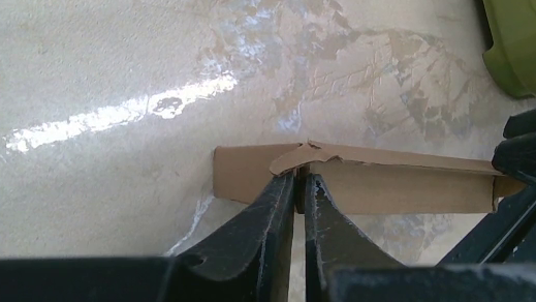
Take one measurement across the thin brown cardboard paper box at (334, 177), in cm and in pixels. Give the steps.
Real size ≈ 15.4 cm
Endpoints: (214, 165), (509, 195)
Size in pixels = √((509 - 214)² + (195 - 165)²) = 297 px
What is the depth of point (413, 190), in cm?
18.0
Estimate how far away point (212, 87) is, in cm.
22.4
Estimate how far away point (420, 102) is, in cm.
32.7
